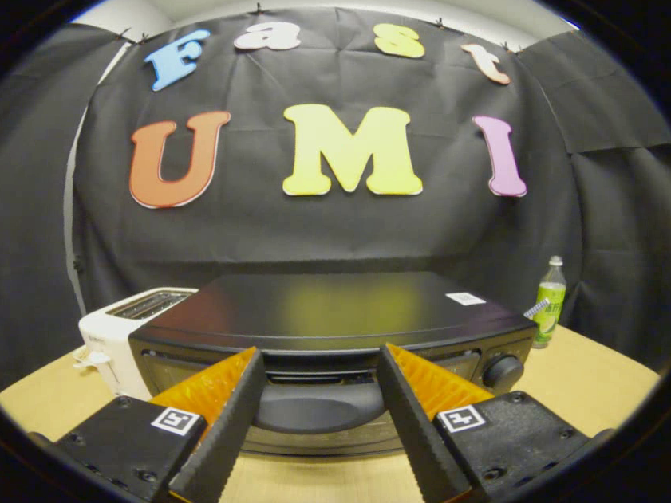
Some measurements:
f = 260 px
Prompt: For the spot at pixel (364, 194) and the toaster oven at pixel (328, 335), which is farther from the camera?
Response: spot at pixel (364, 194)

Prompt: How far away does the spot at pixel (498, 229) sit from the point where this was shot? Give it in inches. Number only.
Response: 25.0

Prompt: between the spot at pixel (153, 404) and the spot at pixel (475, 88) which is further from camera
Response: spot at pixel (475, 88)

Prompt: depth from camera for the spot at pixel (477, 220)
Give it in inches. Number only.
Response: 24.3

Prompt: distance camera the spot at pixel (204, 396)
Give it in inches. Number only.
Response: 3.3

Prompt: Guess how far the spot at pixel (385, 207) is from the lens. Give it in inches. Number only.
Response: 23.7

